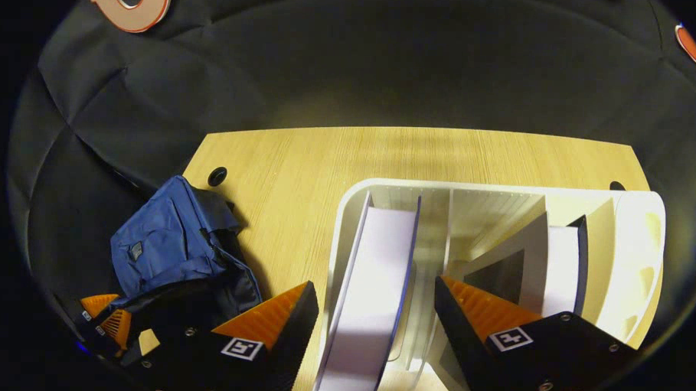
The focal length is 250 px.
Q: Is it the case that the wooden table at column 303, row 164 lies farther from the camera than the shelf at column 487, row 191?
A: yes
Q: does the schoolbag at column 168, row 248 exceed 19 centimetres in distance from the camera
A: yes
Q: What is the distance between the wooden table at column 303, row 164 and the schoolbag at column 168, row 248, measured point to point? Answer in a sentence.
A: The straight-line distance between the wooden table at column 303, row 164 and the schoolbag at column 168, row 248 is 30.3 centimetres.
